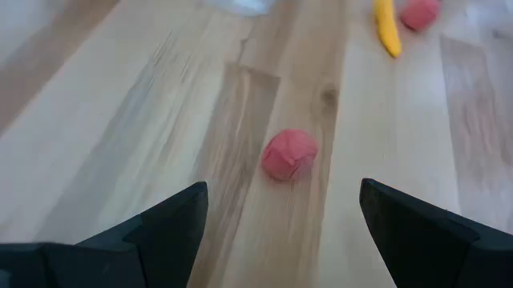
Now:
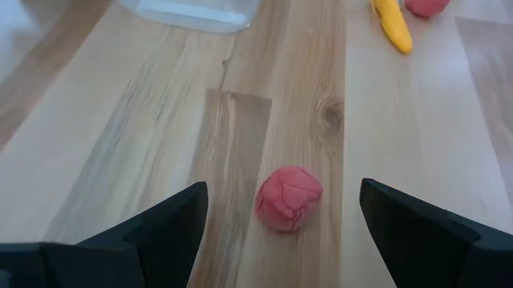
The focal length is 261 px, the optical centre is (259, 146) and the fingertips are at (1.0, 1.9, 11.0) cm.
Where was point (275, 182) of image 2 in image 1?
[283, 138]
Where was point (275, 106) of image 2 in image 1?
[283, 83]
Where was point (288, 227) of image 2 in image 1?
[287, 176]
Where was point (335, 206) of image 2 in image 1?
[324, 171]
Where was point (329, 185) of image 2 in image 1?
[320, 154]
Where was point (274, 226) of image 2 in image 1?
[276, 174]
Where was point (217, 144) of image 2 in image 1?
[232, 109]
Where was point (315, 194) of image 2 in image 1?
[312, 151]
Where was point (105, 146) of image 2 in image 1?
[135, 99]
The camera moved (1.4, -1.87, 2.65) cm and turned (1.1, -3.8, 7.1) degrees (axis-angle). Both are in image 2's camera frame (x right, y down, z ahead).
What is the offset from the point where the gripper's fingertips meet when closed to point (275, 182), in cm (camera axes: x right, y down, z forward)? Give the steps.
Match in image 1: (283, 138)
Lens distortion: small
Corrected for the turn = (283, 138) rotated by (-1.1, 3.8, -7.1) degrees = (300, 139)
Disparity in y = 139 - 182 = -43 px
Pixels from centre = 139 - 146 = -7 px
Depth = (focal length * move down - pixels from centre * move ahead) / disparity = (261 * (-1.87) - (-7) * 2.65) / (-43) = (-488.07 - (-18.55)) / (-43) = -469.52 / (-43) = 10.9 cm
Right of the camera = (x - centre x) * depth / focal length = (275 - 259) * 10.9 / 261 = 0.7 cm
Down from the camera = (y - centre y) * depth / focal length = (182 - 146) * 10.9 / 261 = 1.5 cm
Offset = (right, down, depth) - fingertips = (0.7, 1.5, 10.9) - (1.0, 1.9, 11.0) = (-0.3, -0.4, -0.1) cm
Between the fingers? yes
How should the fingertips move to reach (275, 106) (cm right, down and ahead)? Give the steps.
Match in image 1: (283, 83)
Lens distortion: small
Corrected for the turn = (283, 83) rotated by (-1.1, 3.8, -7.1) degrees = (293, 84)
Disparity in y = 84 - 106 = -22 px
Pixels from centre = 84 - 146 = -62 px
Depth = (focal length * move down - pixels from centre * move ahead) / disparity = (261 * (-1.87) - (-62) * 2.65) / (-22) = (-488.07 - (-164.3)) / (-22) = -323.77 / (-22) = 14.7 cm
Right of the camera = (x - centre x) * depth / focal length = (275 - 259) * 14.7 / 261 = 0.9 cm
Down from the camera = (y - centre y) * depth / focal length = (106 - 146) * 14.7 / 261 = -2.3 cm
Offset = (right, down, depth) - fingertips = (0.9, -2.3, 14.7) - (1.0, 1.9, 11.0) = (-0.1, -4.2, 3.7) cm
Between the fingers? no
